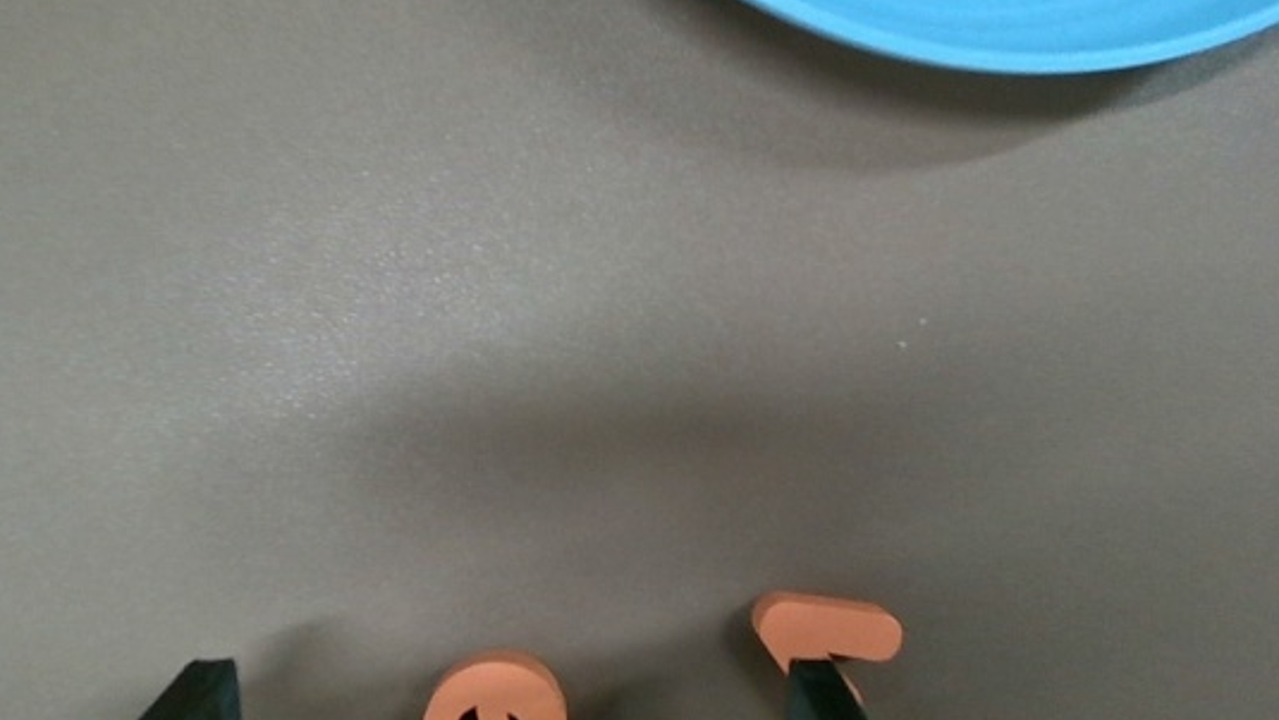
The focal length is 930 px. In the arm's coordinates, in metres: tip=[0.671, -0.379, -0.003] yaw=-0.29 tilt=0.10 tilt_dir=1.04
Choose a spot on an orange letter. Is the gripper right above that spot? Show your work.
Orange letter: pixel (505, 687)
Where the gripper would land: (515, 678)
Offset right in the image ≈ -0.002 m
Offset up in the image ≈ -0.002 m
Image right, in the arm's axes = (cos(yaw), sin(yaw)) = (cos(-0.29), sin(-0.29)) = (0.958, -0.286)
Image up, in the arm's axes = (-sin(yaw), cos(yaw)) = (0.286, 0.958)
Move = offset right * image right + offset up * image up = -0.002 * (0.958, -0.286) + (-0.002) * (0.286, 0.958) = (-0.002, -0.001) m
New position = tip + move = (0.671, -0.379) + (-0.002, -0.001) = (0.669, -0.380) m
Distance to move = sqrt((-0.002)^2 + (-0.001)^2) = 0.002 m
Lined up (within 0.02 m)? 0.002 < 0.02, so yes
